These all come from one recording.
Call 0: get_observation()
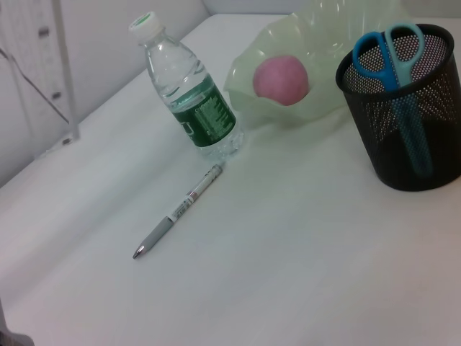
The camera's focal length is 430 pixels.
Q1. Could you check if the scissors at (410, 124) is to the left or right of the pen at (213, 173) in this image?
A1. Right.

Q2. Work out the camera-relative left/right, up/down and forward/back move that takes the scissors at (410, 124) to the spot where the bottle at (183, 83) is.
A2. Left 178 mm, then up 61 mm, then forward 150 mm.

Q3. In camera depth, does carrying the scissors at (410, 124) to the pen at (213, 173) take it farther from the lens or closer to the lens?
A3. Farther.

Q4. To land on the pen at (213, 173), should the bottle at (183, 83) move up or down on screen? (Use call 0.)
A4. Down.

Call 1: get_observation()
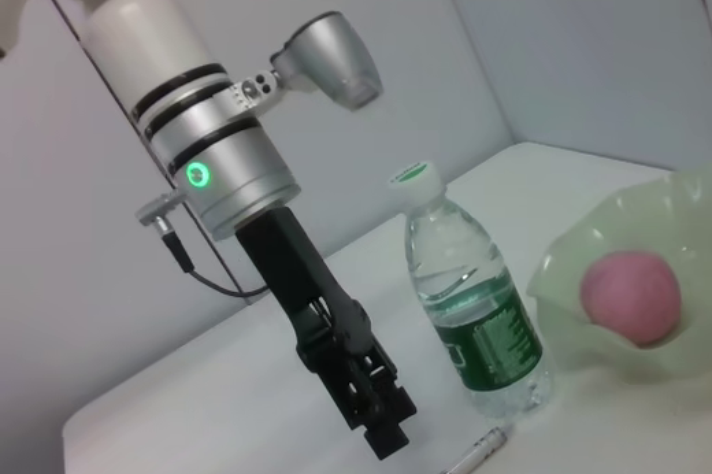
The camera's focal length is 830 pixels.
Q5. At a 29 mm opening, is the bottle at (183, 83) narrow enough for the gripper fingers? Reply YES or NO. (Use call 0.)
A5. NO.

